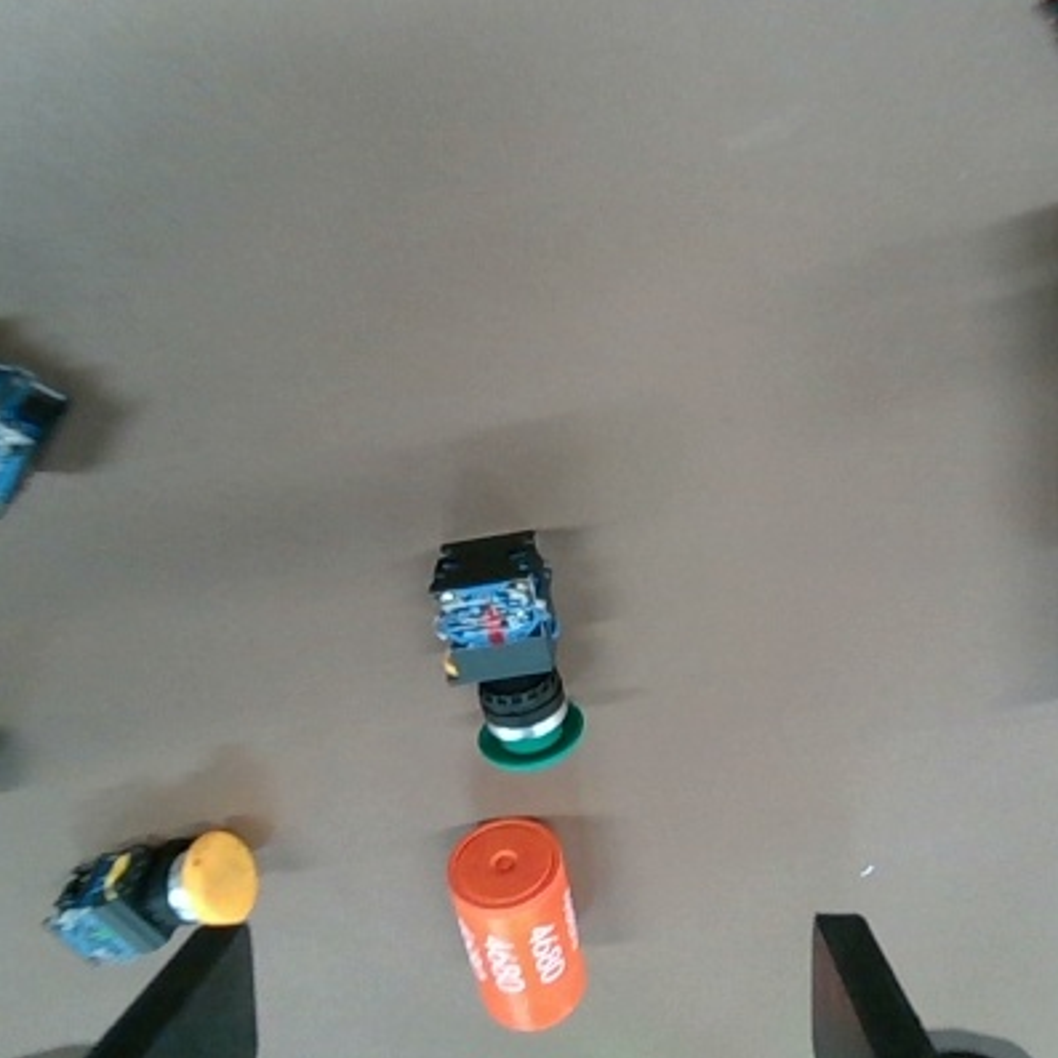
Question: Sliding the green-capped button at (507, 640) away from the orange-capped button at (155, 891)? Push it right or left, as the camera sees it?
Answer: right

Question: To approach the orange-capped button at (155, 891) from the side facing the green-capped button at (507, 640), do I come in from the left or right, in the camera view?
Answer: right

